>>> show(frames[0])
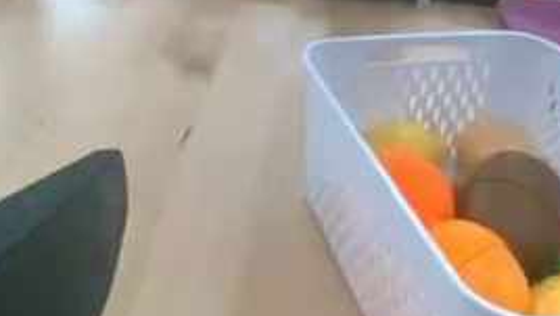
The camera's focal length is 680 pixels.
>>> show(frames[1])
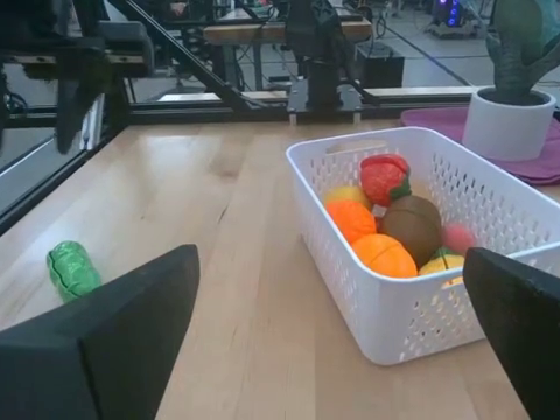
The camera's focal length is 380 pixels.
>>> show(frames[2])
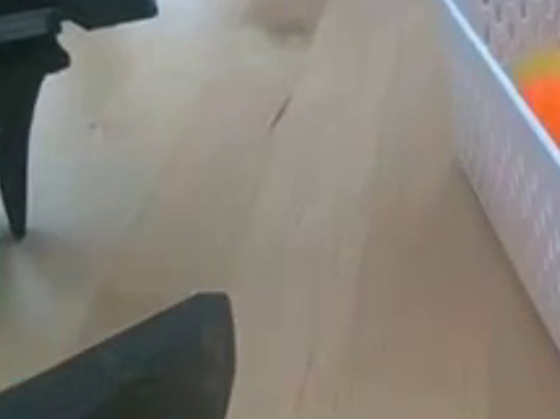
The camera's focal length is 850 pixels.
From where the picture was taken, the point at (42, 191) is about 38.6cm away.
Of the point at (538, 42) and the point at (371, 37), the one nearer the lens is the point at (538, 42).
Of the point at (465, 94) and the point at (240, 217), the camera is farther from the point at (240, 217).
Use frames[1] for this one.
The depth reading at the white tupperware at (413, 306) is 21.0cm.
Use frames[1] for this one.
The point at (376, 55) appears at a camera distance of 219.4cm.
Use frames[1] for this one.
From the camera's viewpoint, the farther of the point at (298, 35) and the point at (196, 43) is the point at (196, 43).
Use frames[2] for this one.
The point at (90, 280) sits 33.4cm from the camera.
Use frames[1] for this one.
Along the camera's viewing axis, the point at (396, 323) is 21.7cm out.
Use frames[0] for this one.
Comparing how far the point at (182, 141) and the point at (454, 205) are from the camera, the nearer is the point at (454, 205).
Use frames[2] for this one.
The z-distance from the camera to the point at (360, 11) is 48.9cm.
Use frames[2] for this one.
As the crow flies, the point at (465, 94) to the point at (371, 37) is 16.7cm.
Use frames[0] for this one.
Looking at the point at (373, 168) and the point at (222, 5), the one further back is the point at (222, 5).
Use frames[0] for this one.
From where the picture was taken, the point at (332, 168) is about 32.0cm away.
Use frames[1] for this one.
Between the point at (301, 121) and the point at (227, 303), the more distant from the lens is the point at (301, 121).
